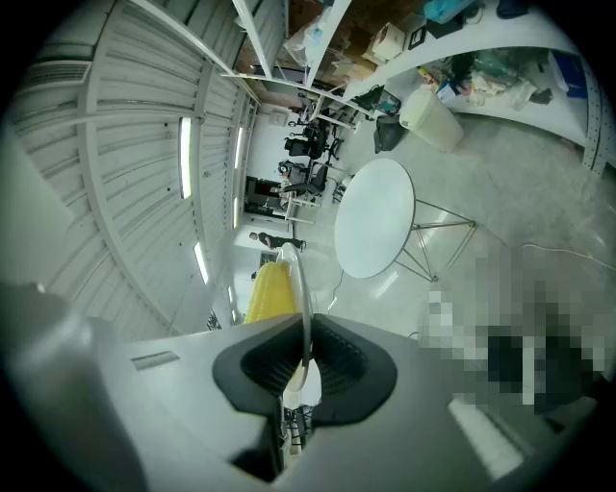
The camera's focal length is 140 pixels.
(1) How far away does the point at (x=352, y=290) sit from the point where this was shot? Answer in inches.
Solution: 62.7 in
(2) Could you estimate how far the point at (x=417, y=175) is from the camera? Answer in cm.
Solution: 97.5 cm
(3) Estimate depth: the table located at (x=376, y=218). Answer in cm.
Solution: 48.7 cm
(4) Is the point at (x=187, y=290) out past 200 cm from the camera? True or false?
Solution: true
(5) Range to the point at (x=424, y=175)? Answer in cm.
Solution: 90.1 cm
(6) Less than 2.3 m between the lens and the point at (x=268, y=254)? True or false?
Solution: false
